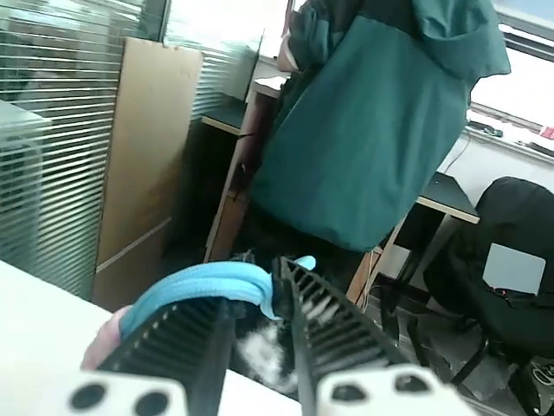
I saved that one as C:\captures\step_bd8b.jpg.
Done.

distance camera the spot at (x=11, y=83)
approx. 768 mm

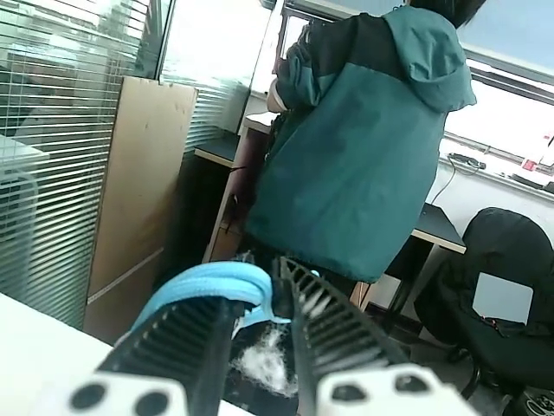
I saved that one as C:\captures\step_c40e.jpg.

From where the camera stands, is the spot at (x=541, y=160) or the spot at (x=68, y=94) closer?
the spot at (x=68, y=94)

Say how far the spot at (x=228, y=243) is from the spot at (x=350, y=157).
approx. 600 mm

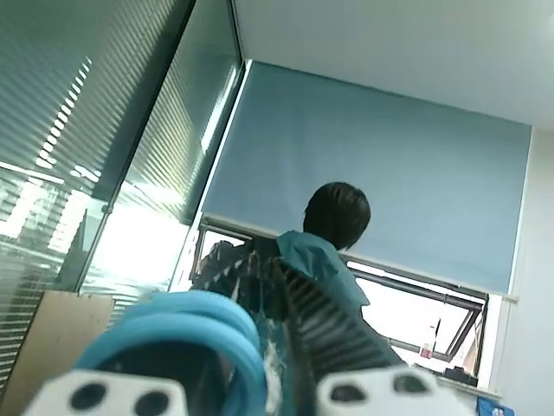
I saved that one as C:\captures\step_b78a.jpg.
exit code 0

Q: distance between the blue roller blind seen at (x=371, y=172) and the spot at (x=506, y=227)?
approx. 774 mm

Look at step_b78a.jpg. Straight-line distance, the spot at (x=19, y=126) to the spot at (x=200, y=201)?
approx. 1277 mm

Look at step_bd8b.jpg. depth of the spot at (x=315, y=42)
approx. 888 mm

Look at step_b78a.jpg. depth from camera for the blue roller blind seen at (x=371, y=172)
approx. 2149 mm

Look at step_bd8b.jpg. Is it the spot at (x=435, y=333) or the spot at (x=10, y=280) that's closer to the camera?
the spot at (x=10, y=280)

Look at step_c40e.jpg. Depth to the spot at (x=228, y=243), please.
approx. 1365 mm

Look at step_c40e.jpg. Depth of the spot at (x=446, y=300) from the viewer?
approx. 2006 mm

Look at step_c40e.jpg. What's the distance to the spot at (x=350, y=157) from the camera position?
approx. 955 mm

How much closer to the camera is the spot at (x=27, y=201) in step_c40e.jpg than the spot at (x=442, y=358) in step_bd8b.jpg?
1176 mm

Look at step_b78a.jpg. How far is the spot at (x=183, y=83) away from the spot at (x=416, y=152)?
approx. 1273 mm

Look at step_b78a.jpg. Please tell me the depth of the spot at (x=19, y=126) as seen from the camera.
approx. 888 mm

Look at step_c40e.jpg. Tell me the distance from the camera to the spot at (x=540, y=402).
approx. 2019 mm

